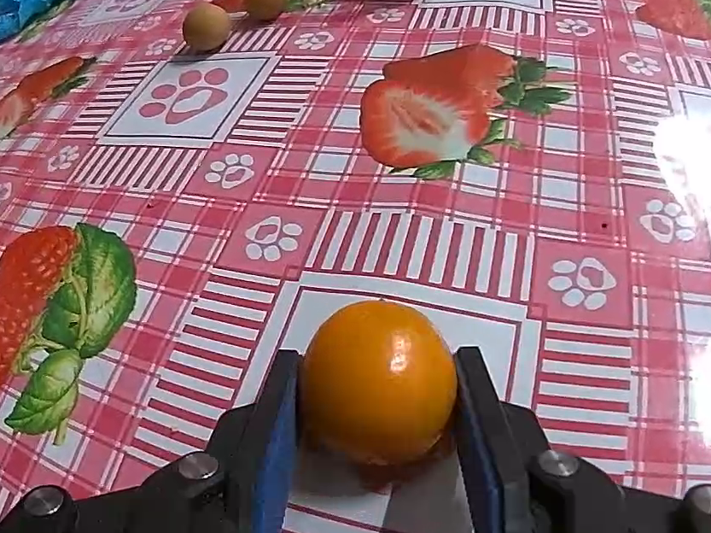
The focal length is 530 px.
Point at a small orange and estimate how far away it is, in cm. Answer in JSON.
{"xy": [380, 377], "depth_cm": 10.0}
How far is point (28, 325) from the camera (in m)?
0.156
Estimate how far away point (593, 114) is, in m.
0.188
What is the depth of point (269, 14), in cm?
26.3
